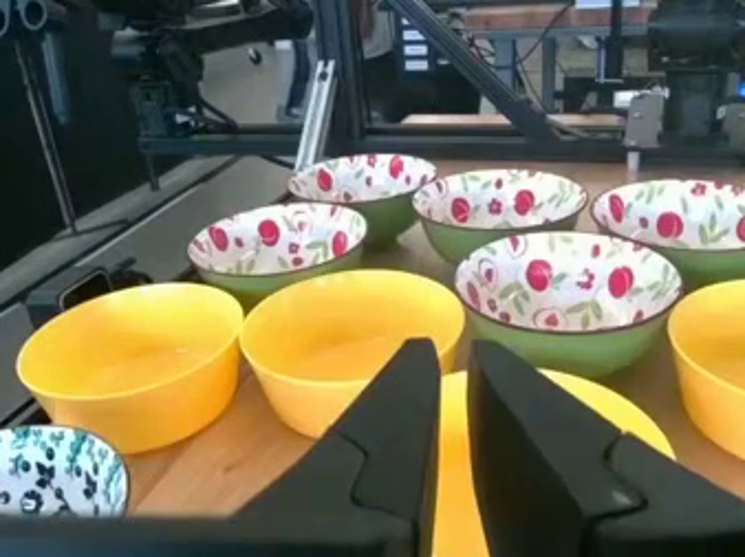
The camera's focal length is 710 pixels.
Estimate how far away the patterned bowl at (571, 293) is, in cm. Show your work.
True size ≈ 11.7 cm
Edge pixels: (456, 275), (663, 321)
Size in pixels = √((663 − 456)² + (321 − 275)²) = 212 px
Depth = focal length × true size ÷ size in pixels = 710 × 11.7 ÷ 212 = 39.2 cm
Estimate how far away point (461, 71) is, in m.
0.751
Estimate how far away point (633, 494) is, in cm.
6.2
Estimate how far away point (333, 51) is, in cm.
76.2
